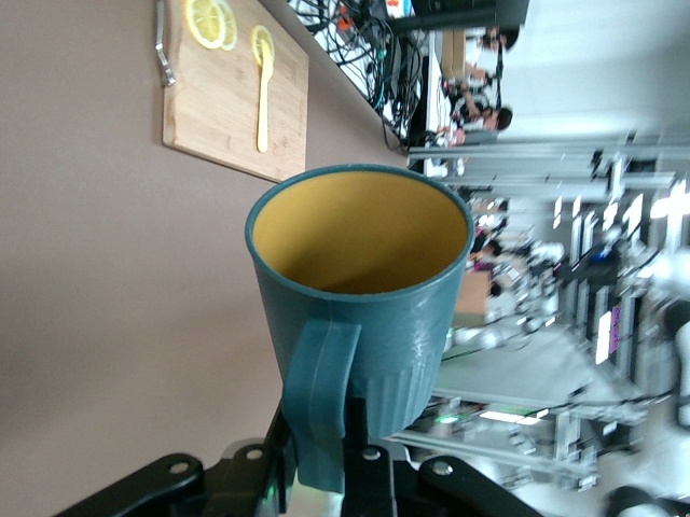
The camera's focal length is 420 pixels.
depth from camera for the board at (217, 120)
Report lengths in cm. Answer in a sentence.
In this image, the depth of the board at (217, 120) is roughly 51.7 cm.

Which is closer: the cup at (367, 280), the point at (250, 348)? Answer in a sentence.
In this photo, of the cup at (367, 280) and the point at (250, 348), the one closer to the camera is the cup at (367, 280).

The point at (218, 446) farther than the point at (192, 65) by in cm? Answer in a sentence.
The point at (218, 446) sits deeper in the scene than the point at (192, 65), by 11.1 cm.

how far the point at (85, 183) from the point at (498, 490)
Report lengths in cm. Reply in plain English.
Straight-line distance, the point at (85, 183) to the point at (498, 490): 40.3 cm.

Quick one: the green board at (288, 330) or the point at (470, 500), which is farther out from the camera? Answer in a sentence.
This image doesn't seem to have a green board in it.

